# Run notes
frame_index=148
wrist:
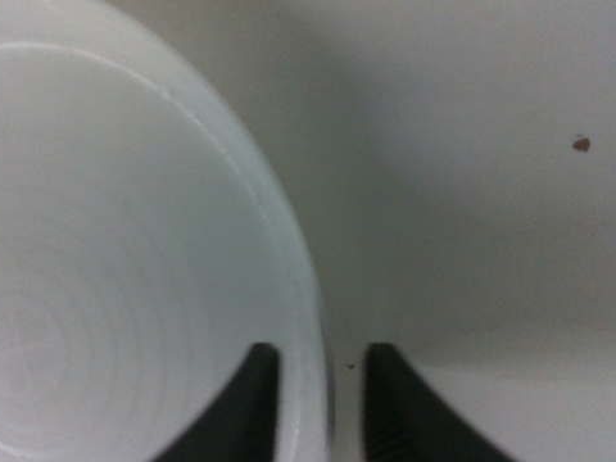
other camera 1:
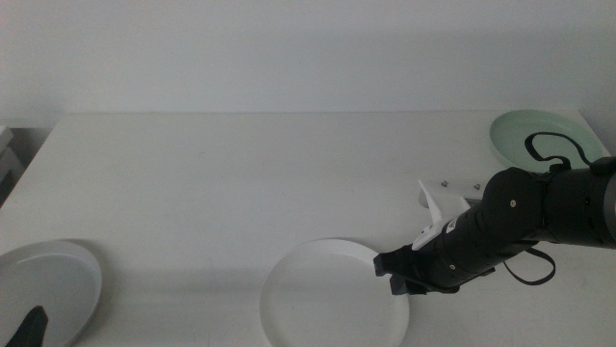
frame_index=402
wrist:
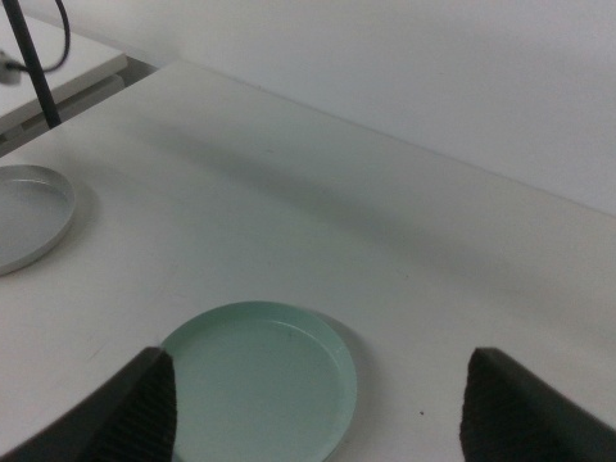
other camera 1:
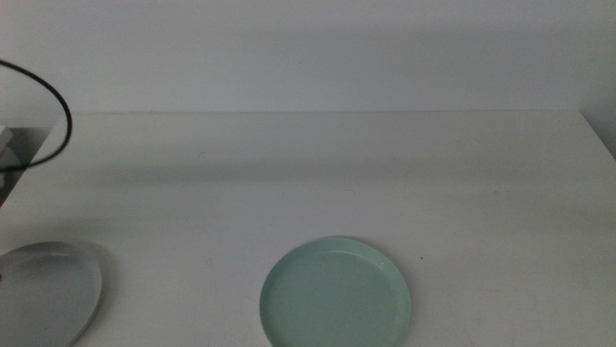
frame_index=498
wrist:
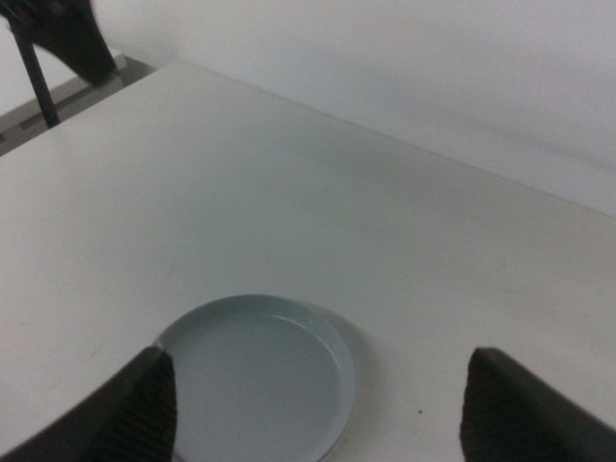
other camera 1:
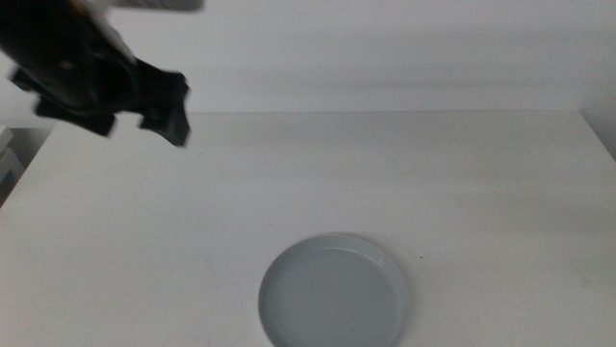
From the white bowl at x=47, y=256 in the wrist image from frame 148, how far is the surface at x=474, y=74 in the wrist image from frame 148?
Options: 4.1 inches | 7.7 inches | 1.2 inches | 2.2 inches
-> 4.1 inches
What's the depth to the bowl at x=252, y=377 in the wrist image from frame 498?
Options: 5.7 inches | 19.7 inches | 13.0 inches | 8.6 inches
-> 19.7 inches
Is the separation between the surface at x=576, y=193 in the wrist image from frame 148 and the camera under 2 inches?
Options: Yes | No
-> No
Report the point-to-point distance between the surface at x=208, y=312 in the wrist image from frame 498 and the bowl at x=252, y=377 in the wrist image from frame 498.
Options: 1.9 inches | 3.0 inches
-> 3.0 inches
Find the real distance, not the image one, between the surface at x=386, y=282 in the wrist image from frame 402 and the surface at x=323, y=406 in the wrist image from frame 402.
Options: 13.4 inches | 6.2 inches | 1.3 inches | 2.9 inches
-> 6.2 inches
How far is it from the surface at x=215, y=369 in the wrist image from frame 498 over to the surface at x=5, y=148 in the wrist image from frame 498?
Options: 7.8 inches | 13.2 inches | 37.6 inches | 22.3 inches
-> 22.3 inches
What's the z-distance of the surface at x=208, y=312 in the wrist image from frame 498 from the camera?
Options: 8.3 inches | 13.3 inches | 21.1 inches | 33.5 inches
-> 21.1 inches
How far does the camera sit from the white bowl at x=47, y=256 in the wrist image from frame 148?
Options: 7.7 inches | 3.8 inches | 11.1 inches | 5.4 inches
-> 5.4 inches
